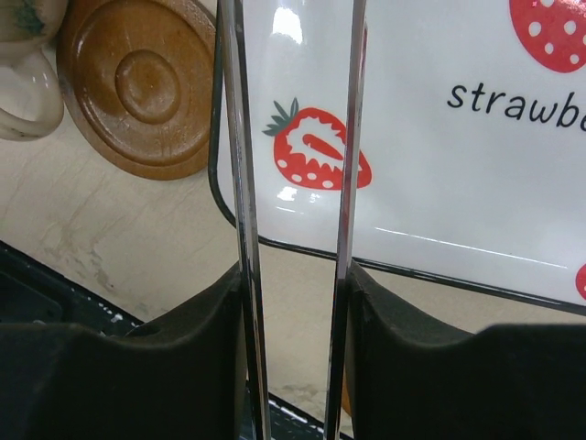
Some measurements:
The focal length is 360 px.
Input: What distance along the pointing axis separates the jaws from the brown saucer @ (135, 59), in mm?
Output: Roughly 118 mm
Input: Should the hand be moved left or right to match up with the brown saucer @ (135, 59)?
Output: Left
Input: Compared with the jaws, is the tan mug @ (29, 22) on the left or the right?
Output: Left
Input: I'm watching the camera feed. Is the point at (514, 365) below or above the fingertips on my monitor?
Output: Below
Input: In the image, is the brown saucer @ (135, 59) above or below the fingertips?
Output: Above
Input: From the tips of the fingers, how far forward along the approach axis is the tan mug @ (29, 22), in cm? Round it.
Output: Roughly 9 cm
